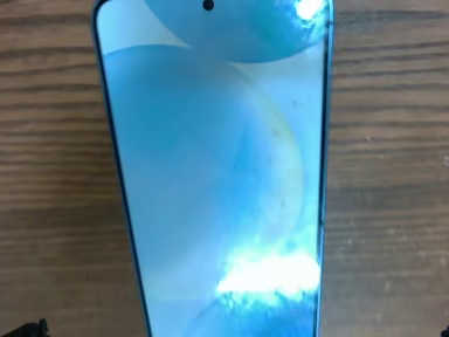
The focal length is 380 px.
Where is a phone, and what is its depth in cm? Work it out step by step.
Pixel: (215, 176)
Opposite edges: (121, 186), (324, 186)
Size in the image = 324 - 121 = 203 px
Real size: about 7.5 cm
Depth = focal length * real size / size in the image = 380 * 7.5 / 203 = 14.0 cm
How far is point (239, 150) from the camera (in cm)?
13.2
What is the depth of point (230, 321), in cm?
16.3
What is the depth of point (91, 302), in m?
0.173
